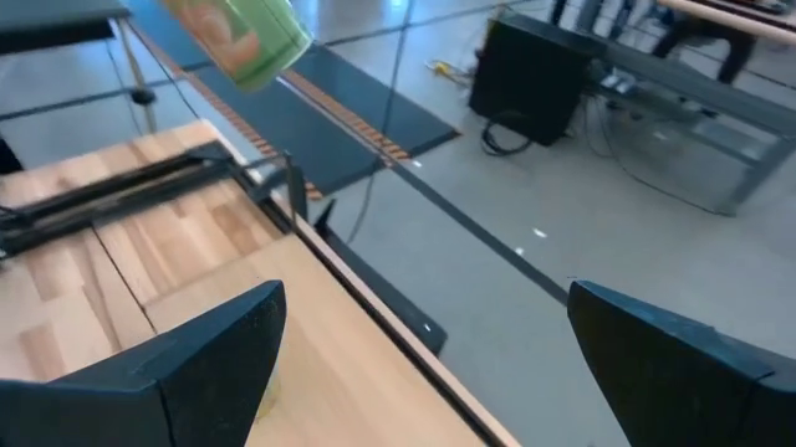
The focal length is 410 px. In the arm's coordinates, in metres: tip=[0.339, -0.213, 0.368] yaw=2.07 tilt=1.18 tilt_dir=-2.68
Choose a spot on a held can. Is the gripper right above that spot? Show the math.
Held can: pixel (243, 36)
Where the gripper would land: below the image
Gap right in the image ≈ -0.110 m
Gap up in the image ≈ 0.209 m
Image right, in the arm's axes = (cos(yaw), sin(yaw)) = (cos(2.07), sin(2.07)) = (-0.479, 0.878)
Image up, in the arm's axes = (-sin(yaw), cos(yaw)) = (-0.878, -0.479)
Move = gap right × image right + gap up × image up = -0.110 × (-0.479, 0.878) + 0.209 × (-0.878, -0.479) = (-0.131, -0.197) m
New position = tip + move = (0.339, -0.213) + (-0.131, -0.197) = (0.208, -0.410) m
Distance to move = √((-0.131)² + (-0.197)²) = 0.237 m
Lined up (within 0.02 m)? 0.237 ≥ 0.02, so no
